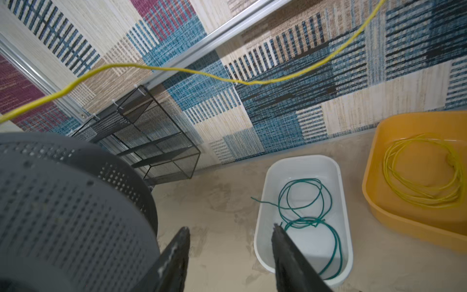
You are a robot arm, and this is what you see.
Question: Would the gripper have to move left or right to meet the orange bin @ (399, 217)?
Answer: right

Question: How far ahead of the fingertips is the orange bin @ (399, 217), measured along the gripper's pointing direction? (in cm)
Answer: about 11.1 cm

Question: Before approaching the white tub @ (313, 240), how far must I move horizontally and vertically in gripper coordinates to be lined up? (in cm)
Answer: right 17.1 cm / down 22.7 cm

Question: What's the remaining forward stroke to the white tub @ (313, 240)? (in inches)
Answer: about 6.0 in

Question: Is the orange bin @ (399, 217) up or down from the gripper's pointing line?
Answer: down

